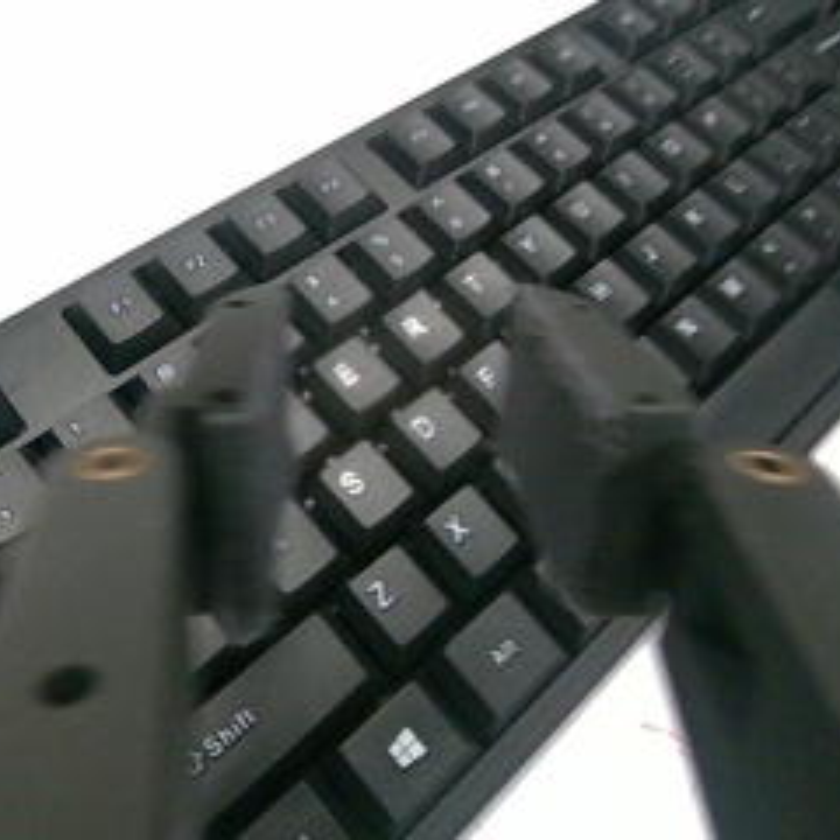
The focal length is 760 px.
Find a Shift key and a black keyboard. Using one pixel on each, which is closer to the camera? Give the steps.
Shift key: at (260, 719), depth ≈ 12.3 cm
Black keyboard: at (750, 166), depth ≈ 19.8 cm
Comparison: 12.3 < 19.8
Answer: Shift key
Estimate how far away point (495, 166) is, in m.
0.184
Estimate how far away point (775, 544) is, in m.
0.068
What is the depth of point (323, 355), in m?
0.159
